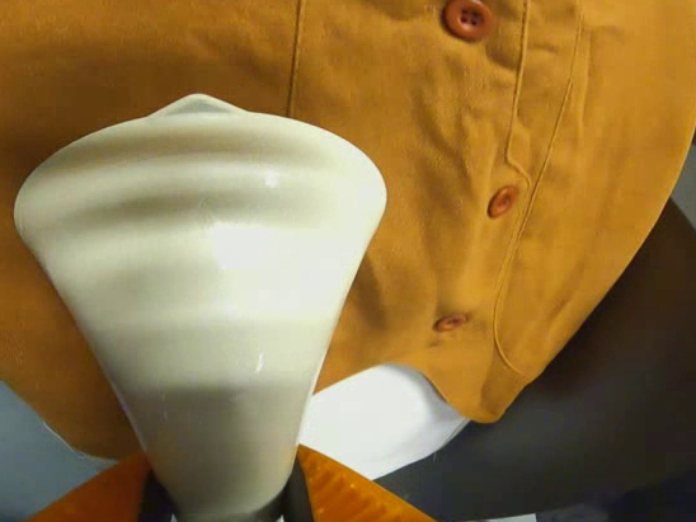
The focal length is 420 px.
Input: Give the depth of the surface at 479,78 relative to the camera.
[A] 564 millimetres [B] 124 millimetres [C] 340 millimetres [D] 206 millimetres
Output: B
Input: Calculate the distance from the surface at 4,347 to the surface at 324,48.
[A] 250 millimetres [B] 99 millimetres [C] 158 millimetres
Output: C
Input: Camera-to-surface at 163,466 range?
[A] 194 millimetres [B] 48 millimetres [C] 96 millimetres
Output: C
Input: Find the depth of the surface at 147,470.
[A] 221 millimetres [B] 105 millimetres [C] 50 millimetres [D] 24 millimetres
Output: B
